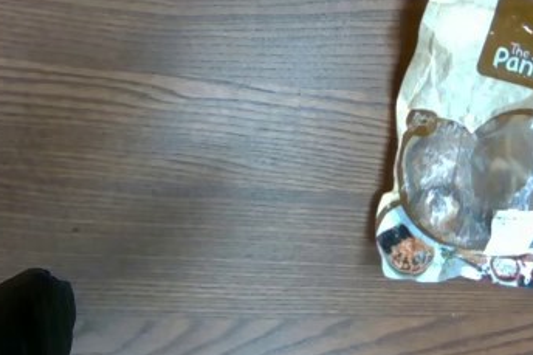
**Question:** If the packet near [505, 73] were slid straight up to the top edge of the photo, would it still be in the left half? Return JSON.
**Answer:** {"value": "no"}

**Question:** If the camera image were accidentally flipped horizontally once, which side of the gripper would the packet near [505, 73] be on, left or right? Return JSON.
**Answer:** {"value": "left"}

